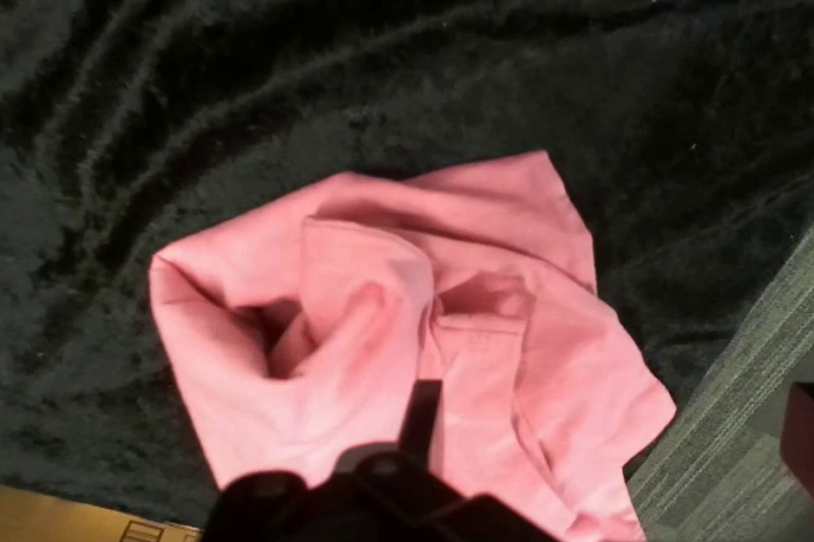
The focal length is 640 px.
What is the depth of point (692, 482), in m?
1.603
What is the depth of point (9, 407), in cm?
25.7
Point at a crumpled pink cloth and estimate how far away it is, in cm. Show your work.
Pixel: (476, 364)
Edge pixels: (180, 393), (634, 344)
Size in pixels = √((634 − 180)² + (393 − 344)²) = 457 px
Actual size ≈ 16.2 cm
Depth = focal length × actual size / size in pixels = 640 × 16.2 / 457 = 22.7 cm
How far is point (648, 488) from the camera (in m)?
1.599
